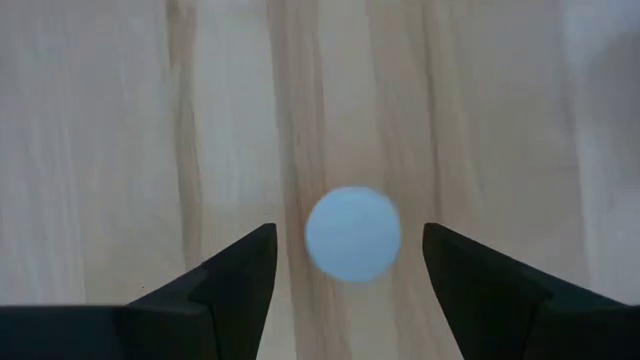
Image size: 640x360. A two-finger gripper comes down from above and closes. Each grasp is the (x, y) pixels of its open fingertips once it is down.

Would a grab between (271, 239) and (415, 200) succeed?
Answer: Yes

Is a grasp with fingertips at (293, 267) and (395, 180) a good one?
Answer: Yes

